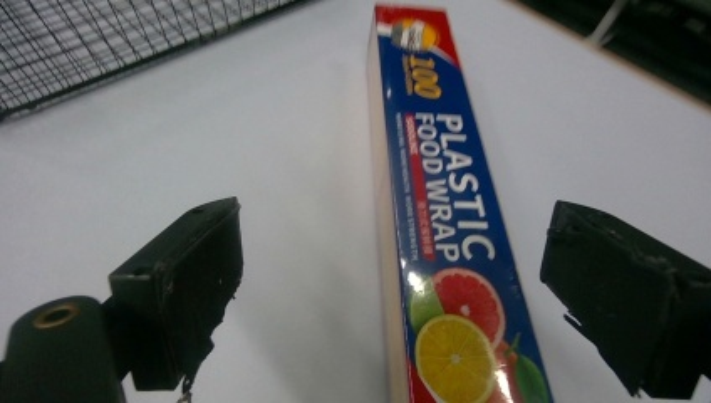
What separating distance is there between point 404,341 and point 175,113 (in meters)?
0.22

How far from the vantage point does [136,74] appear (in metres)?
0.28

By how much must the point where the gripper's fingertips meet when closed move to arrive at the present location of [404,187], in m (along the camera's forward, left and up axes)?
(0.060, -0.015, 0.013)

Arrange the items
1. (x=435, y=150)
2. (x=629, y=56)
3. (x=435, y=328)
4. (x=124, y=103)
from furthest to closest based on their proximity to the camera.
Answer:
(x=629, y=56) → (x=124, y=103) → (x=435, y=150) → (x=435, y=328)

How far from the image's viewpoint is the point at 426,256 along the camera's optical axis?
15.4 cm

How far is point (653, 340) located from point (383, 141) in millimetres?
149

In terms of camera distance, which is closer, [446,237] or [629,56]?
[446,237]

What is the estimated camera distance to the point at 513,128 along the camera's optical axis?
0.909 ft

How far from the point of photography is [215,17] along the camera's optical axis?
318mm

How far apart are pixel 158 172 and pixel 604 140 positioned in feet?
1.05

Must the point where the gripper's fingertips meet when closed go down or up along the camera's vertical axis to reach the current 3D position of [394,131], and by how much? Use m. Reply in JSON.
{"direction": "up", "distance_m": 0.043}

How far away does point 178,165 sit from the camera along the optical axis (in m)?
0.23

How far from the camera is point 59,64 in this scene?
272 mm

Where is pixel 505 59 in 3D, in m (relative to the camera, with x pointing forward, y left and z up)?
(0.321, -0.133, 0.125)

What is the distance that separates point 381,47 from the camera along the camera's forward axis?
23.1cm

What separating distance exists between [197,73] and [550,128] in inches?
10.91

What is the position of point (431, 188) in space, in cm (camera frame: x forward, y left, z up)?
(17.3, -3.6, 0.6)

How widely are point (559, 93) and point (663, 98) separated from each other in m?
0.09

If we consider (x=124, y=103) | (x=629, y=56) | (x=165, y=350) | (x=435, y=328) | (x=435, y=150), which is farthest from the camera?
(x=629, y=56)

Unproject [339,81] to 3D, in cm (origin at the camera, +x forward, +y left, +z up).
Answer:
(28.9, 1.2, 9.5)

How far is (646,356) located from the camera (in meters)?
0.07

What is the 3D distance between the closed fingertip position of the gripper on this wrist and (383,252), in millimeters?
80

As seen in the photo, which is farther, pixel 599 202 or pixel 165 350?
pixel 599 202

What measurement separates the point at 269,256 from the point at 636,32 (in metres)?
1.80

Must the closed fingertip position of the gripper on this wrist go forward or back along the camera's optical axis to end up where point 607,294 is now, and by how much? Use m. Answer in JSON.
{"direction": "back", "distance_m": 0.040}

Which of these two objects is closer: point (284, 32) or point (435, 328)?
point (435, 328)

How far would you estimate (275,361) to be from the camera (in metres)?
0.18
